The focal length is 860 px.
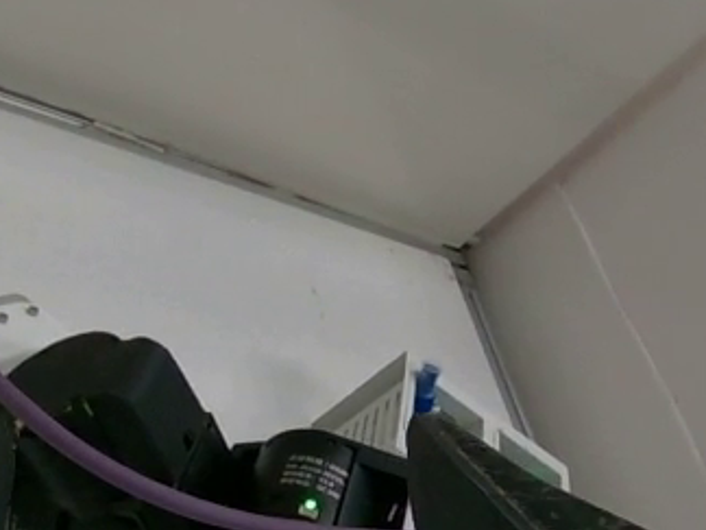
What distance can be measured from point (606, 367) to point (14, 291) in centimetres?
66.5

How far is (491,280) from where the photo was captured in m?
1.148

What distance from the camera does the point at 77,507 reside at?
1.058 feet

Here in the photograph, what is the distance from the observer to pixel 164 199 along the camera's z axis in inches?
32.11

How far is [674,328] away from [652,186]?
16.6 cm

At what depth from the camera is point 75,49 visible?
761mm

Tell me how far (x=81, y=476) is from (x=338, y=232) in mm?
692

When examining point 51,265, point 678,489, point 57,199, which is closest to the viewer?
point 51,265

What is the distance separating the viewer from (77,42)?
2.478 feet

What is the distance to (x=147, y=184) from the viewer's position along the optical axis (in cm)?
81.2

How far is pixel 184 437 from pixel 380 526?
8.5cm

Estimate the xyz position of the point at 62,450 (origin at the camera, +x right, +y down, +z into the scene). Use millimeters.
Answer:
(-104, 66, 292)

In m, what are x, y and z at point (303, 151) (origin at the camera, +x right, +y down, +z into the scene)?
(-0.056, -0.123, 0.948)

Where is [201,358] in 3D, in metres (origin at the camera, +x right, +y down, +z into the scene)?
(-0.130, 0.080, 0.721)

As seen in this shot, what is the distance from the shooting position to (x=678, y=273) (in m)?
0.966

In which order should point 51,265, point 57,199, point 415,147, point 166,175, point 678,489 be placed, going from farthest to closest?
point 415,147 → point 678,489 → point 166,175 → point 57,199 → point 51,265

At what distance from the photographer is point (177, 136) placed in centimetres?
87.8

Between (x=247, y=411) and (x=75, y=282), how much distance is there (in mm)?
181

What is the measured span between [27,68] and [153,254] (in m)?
0.205

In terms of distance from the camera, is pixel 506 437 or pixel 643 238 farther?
pixel 643 238

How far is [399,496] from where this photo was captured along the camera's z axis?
0.348 metres

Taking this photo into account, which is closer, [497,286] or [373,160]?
[373,160]
